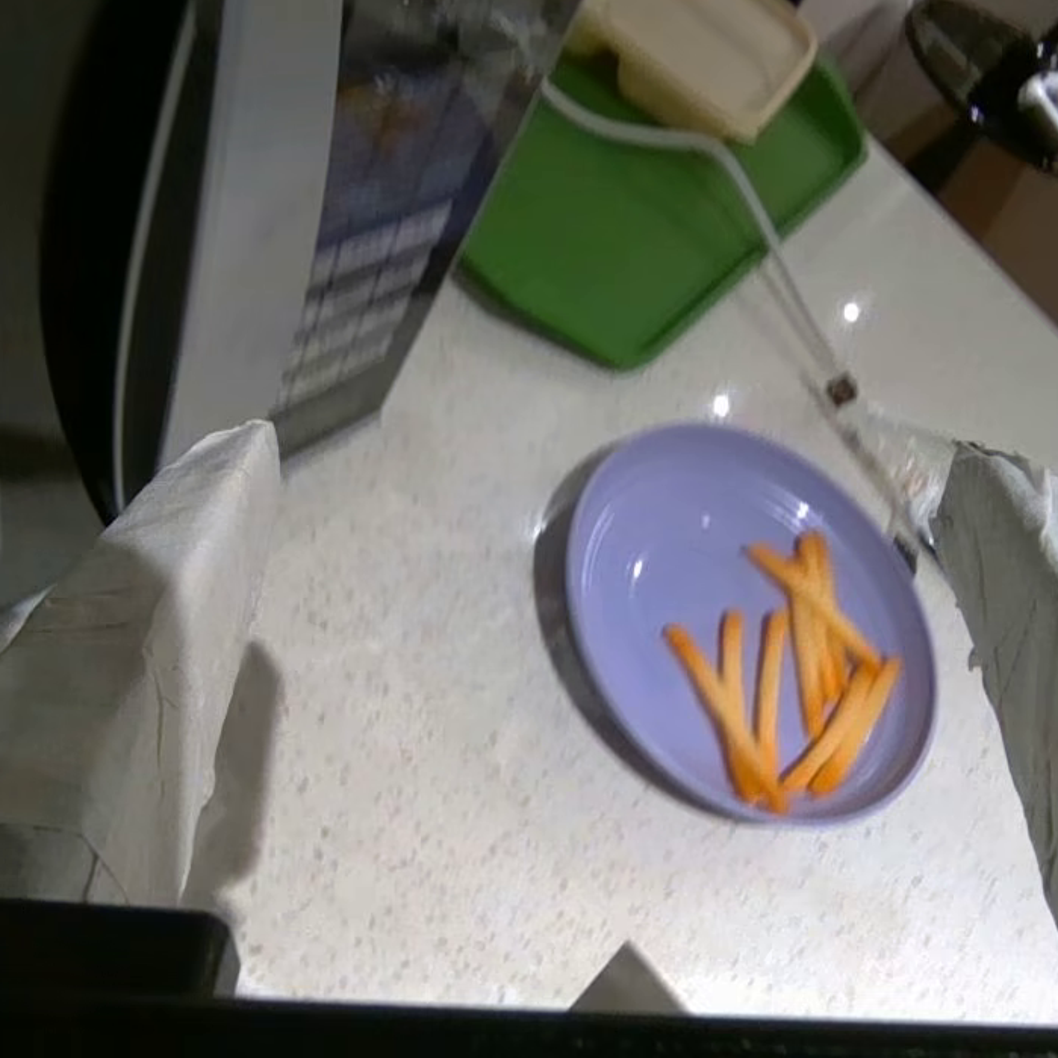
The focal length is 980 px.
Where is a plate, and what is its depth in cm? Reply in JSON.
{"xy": [703, 492], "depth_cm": 48.0}
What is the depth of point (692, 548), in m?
0.464
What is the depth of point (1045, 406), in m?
0.645
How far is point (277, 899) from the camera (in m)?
0.321
